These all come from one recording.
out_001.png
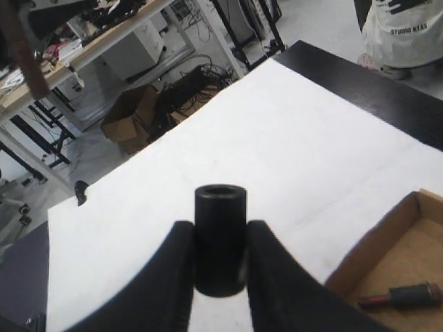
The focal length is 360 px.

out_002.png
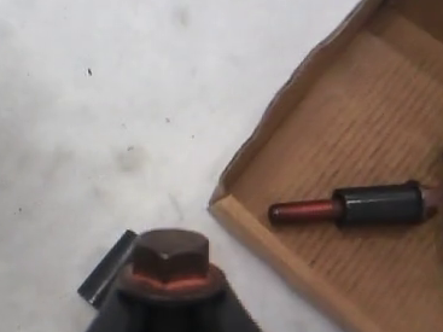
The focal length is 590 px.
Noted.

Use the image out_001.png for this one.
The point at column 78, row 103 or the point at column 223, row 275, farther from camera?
the point at column 78, row 103
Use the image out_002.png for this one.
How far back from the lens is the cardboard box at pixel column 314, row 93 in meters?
0.292 m
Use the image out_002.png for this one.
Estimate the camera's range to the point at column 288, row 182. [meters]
0.281 m
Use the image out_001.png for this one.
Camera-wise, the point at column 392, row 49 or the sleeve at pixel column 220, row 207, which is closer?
the sleeve at pixel column 220, row 207
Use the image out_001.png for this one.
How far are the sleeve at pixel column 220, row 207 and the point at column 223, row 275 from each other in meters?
0.021 m
